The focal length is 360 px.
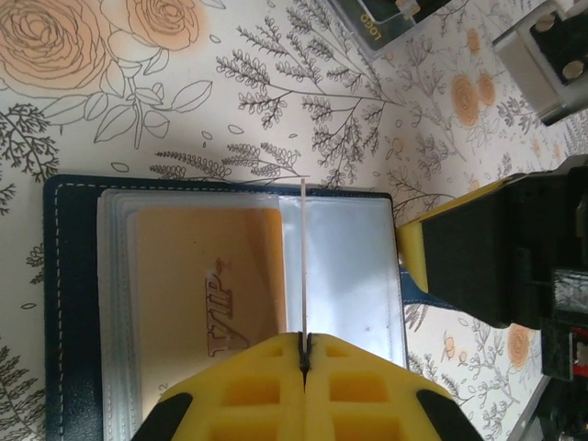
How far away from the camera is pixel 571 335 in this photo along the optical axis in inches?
4.73

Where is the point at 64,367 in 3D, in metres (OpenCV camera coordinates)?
(-0.068, 0.043, 0.104)

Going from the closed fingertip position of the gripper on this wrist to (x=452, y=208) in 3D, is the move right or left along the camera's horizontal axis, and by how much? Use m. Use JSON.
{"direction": "right", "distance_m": 0.066}

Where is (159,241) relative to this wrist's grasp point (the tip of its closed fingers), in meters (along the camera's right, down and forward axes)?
(-0.044, -0.028, 0.015)

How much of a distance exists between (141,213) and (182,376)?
5.3 cm

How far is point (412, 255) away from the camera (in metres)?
0.177

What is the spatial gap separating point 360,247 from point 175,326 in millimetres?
96

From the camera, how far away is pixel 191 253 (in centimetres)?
11.1

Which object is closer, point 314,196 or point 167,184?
point 167,184

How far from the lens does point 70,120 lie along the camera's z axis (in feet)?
0.365

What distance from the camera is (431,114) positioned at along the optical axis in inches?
9.32

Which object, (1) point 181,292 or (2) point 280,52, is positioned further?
(2) point 280,52

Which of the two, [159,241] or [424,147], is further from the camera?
[424,147]

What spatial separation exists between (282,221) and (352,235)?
4.3 centimetres

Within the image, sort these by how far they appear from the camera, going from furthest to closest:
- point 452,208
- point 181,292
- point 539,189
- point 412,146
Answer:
point 412,146, point 452,208, point 539,189, point 181,292

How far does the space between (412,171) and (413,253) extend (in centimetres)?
6.7

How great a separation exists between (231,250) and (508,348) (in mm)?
269

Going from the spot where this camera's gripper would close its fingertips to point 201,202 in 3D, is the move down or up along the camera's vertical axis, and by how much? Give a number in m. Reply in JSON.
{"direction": "up", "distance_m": 0.041}

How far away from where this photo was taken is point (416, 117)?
22.6cm

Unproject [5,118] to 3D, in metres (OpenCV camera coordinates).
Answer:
(-0.084, -0.029, 0.101)

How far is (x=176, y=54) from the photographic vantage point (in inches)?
5.25

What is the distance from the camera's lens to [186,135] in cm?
13.4

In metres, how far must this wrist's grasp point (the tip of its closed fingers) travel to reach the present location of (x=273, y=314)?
0.031

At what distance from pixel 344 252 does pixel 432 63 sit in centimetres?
15.9

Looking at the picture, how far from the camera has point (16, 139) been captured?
0.103 meters

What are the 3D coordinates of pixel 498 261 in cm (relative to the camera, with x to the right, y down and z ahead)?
(8.2, 1.6, 14.5)

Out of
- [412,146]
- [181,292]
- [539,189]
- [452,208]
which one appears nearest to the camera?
[181,292]
